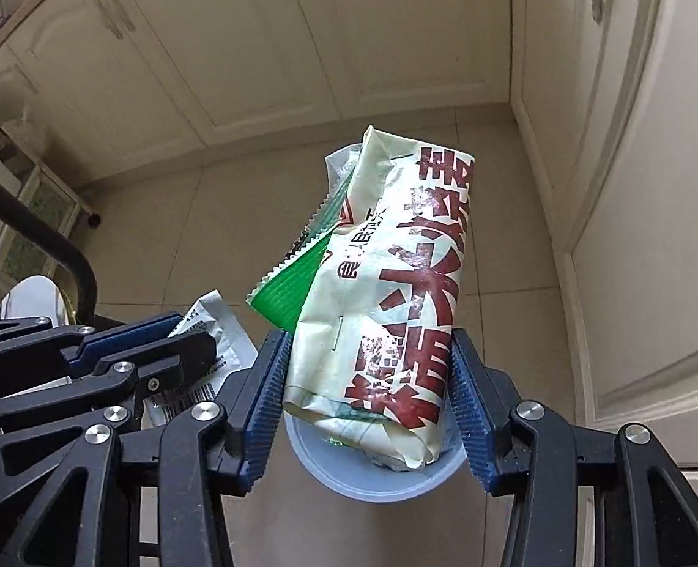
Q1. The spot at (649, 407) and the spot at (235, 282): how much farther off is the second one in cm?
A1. 57.9 centimetres

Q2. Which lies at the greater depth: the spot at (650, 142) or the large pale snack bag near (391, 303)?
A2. the spot at (650, 142)

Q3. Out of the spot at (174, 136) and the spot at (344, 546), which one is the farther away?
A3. the spot at (174, 136)

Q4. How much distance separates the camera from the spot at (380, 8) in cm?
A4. 58.9 centimetres

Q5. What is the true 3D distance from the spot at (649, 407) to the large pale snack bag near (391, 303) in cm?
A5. 35.2 centimetres

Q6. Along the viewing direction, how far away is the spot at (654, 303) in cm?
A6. 27.1 centimetres

